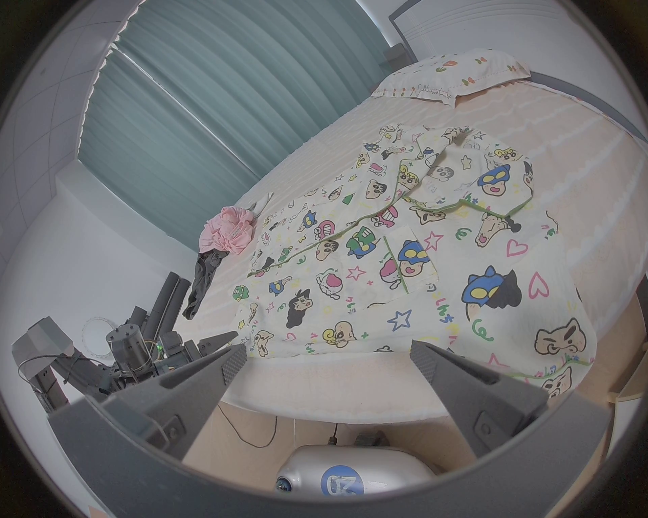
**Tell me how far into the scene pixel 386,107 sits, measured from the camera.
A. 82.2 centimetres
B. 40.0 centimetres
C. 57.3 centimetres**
C

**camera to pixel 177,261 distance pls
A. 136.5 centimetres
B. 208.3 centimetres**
B

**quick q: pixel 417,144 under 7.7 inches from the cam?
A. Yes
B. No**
B

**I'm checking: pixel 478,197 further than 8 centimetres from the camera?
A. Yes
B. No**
A

